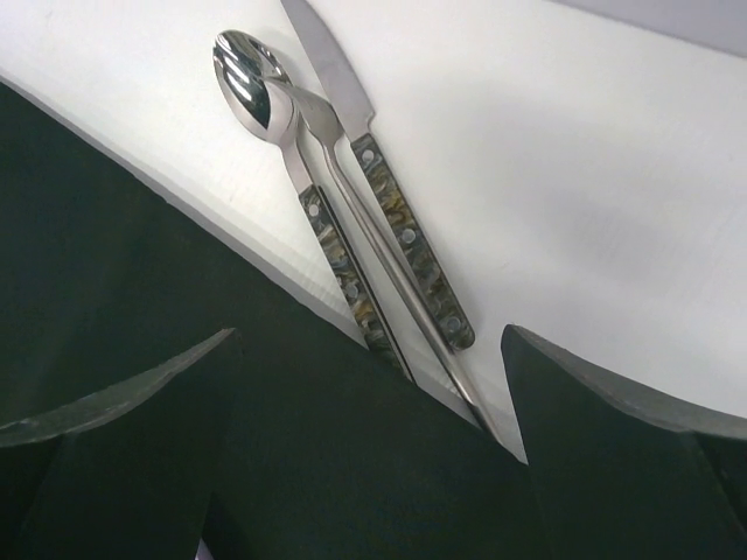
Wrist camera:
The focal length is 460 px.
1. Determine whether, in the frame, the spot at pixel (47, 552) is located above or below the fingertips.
Below.
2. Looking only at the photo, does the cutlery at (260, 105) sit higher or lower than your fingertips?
Higher.
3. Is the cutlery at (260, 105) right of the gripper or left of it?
Left.
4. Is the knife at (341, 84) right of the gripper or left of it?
Left.
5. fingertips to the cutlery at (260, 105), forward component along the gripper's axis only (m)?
0.139m.
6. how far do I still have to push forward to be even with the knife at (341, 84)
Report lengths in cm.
14.9cm.
